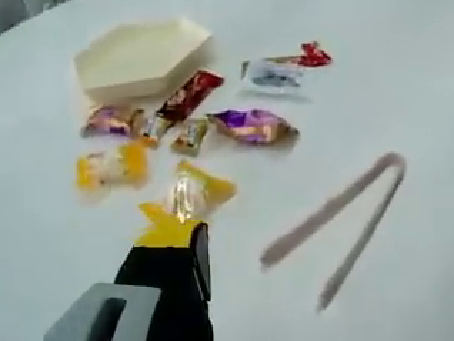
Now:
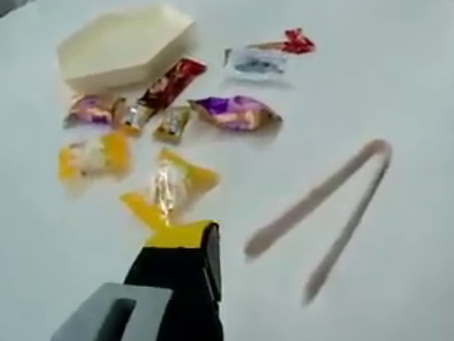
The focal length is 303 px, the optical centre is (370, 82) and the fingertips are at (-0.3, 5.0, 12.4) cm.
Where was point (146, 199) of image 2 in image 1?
[164, 209]
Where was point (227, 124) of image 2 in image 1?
[245, 137]
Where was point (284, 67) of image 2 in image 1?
[301, 81]
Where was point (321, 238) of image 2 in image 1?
[337, 247]
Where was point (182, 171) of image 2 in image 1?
[200, 183]
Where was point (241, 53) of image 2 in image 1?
[259, 66]
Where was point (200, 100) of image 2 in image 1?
[218, 113]
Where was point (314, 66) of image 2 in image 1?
[331, 79]
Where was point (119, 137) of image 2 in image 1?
[137, 148]
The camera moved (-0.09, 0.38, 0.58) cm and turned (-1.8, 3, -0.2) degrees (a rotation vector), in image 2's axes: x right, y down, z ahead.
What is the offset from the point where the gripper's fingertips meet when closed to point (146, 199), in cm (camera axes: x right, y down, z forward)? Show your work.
Same point in image 1: (164, 209)
Lens distortion: too large to triangulate
Depth: about 15.1 cm
Right of the camera: about -15.1 cm
Down from the camera: about 7.9 cm
Offset = (right, down, depth) - fingertips = (-15.1, 7.9, 15.1) - (-0.3, 5.0, 12.4) = (-14.8, 2.9, 2.7) cm
Would the fingertips close on that exact spot? no
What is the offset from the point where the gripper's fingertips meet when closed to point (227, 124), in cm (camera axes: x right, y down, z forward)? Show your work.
Same point in image 1: (245, 137)
Lens distortion: too large to triangulate
Depth: about 23.6 cm
Right of the camera: about -12.1 cm
Down from the camera: about 3.6 cm
Offset = (right, down, depth) - fingertips = (-12.1, 3.6, 23.6) - (-0.3, 5.0, 12.4) = (-11.8, -1.4, 11.2) cm
Would the fingertips close on that exact spot? no
